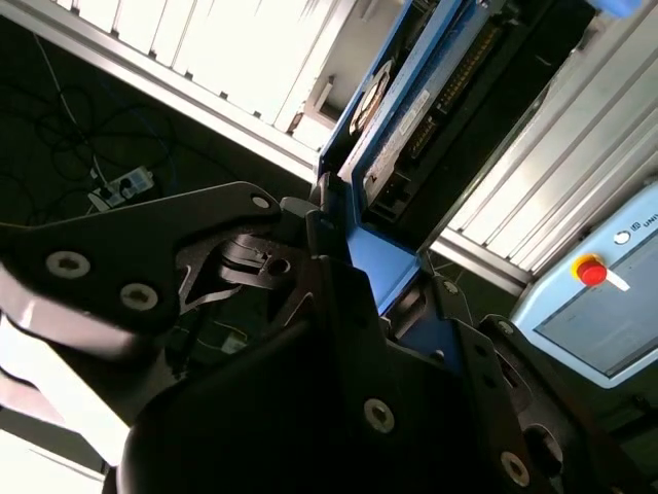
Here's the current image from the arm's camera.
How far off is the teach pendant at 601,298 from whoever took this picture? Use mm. 508 millimetres
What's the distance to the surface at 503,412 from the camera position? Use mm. 82 millimetres
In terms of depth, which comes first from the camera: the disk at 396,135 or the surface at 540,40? The surface at 540,40
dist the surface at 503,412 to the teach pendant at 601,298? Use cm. 52.8 centimetres
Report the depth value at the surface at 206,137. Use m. 1.288 metres
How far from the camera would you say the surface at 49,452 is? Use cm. 28.8 centimetres
